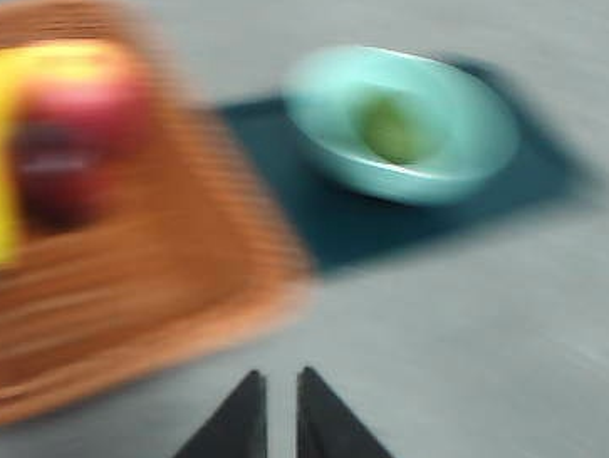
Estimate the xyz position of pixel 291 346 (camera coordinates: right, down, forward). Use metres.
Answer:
(-0.008, 0.068, 0.445)

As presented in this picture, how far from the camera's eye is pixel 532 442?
427mm

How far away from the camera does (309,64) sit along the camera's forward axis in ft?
2.036

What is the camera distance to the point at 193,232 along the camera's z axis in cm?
46.1

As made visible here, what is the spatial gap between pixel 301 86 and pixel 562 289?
249 mm

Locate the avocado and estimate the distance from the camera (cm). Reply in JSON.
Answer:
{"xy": [395, 126], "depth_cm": 51.1}

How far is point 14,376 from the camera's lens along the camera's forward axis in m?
0.398

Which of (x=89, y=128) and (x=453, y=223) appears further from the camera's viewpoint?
(x=453, y=223)

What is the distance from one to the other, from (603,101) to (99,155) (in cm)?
41.8

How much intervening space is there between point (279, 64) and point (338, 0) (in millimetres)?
111

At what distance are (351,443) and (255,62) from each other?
1.778 feet

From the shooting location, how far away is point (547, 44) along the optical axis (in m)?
0.680

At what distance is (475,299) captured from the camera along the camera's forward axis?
1.594 feet

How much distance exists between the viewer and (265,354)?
440 mm

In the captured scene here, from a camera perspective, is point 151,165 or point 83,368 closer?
point 83,368

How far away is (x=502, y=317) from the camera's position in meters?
0.480

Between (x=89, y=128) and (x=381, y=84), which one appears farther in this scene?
(x=381, y=84)

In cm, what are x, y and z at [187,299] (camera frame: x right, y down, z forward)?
(-6.9, 4.1, 44.4)
